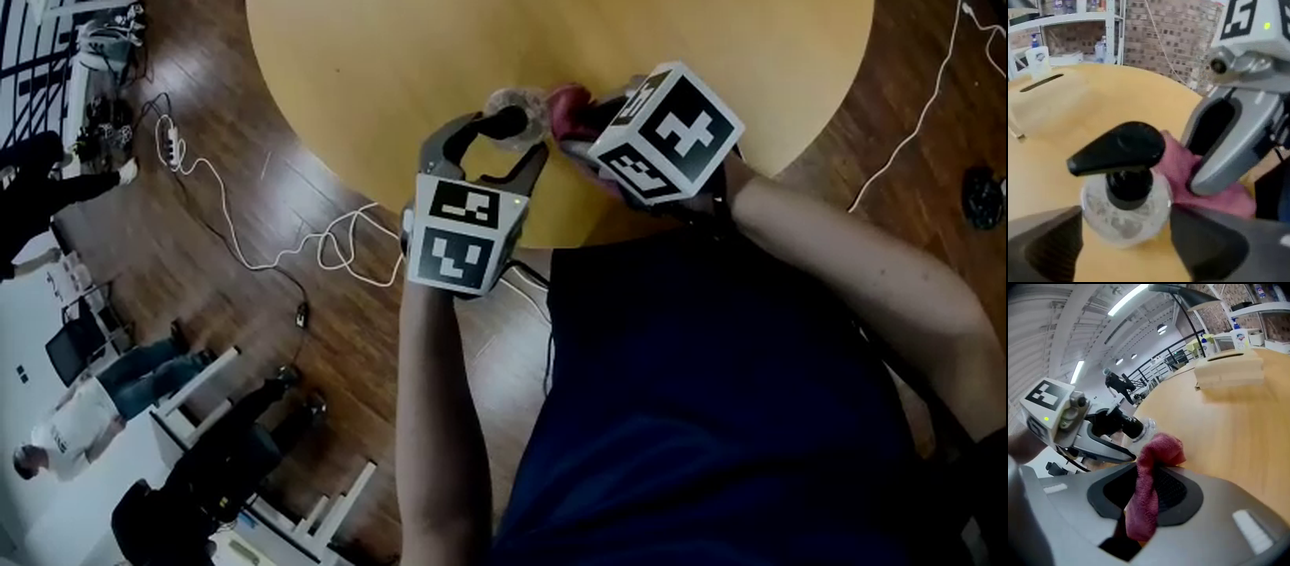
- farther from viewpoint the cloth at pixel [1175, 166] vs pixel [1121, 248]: pixel [1121, 248]
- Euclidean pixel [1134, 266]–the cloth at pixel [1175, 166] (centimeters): 14
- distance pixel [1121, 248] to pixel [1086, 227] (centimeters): 5
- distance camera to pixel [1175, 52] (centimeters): 132
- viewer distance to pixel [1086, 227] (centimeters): 16
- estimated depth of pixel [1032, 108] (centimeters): 23
